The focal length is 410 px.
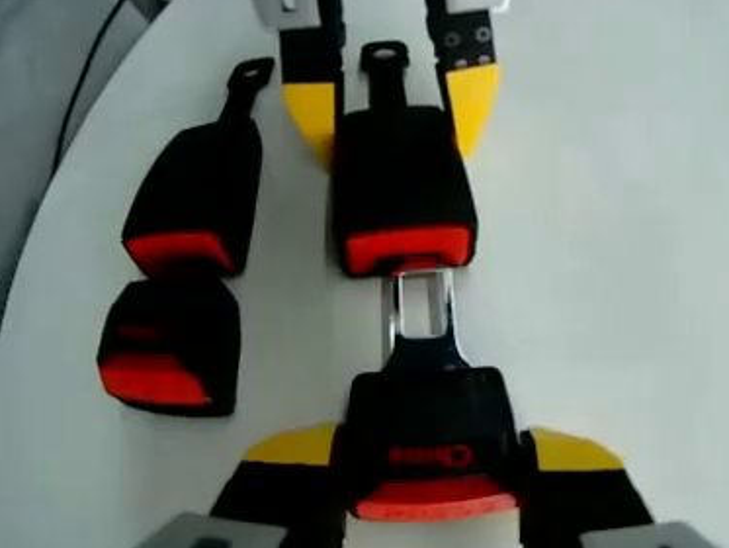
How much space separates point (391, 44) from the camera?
222mm

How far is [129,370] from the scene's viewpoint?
0.12 meters

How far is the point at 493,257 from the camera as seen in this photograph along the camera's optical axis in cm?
15.5

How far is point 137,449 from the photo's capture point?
133mm

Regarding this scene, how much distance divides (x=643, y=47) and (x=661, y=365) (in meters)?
0.25

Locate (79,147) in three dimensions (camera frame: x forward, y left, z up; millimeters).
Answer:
(224, 198, 80)

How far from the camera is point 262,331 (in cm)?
15.1

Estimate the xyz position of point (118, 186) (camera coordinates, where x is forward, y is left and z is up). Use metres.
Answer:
(0.198, 0.139, 0.045)

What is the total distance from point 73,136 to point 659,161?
0.39 meters

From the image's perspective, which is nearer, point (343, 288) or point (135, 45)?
point (343, 288)

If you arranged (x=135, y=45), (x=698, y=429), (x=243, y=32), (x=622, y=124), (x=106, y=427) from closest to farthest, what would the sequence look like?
1. (x=698, y=429)
2. (x=106, y=427)
3. (x=622, y=124)
4. (x=243, y=32)
5. (x=135, y=45)

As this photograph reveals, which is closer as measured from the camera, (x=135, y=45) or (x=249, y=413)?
(x=249, y=413)

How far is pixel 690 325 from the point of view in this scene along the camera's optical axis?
13.0cm

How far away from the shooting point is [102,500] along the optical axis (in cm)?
12.3

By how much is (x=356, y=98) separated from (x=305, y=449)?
0.18 m

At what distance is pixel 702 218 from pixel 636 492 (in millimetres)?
157

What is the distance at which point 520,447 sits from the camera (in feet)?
0.35

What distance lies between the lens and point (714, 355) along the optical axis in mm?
122

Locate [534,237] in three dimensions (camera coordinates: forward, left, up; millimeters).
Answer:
(157, -69, 14)

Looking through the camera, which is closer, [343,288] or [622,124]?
[343,288]

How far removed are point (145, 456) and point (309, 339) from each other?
8.1 centimetres

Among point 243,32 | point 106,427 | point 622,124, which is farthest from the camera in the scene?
point 243,32

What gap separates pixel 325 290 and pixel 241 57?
0.19 m
